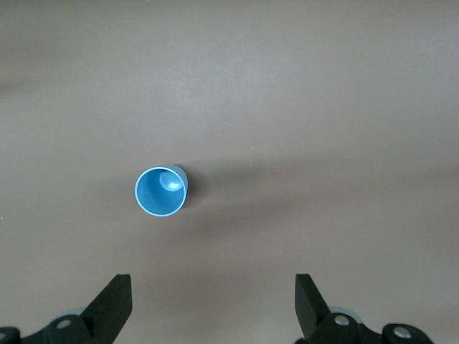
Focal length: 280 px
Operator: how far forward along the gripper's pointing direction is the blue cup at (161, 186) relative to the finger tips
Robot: 0.355 metres in the pointing direction.
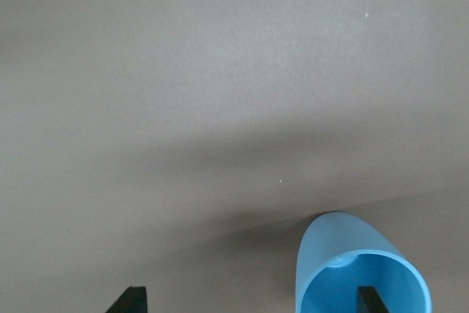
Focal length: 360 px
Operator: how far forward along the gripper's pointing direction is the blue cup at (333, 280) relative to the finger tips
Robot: 0.124 metres in the pointing direction.
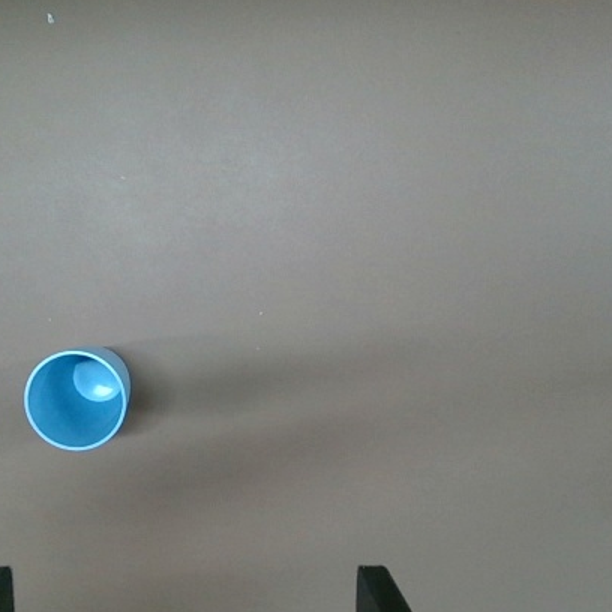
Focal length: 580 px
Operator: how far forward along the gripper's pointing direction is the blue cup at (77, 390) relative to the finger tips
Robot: 0.375 metres in the pointing direction.
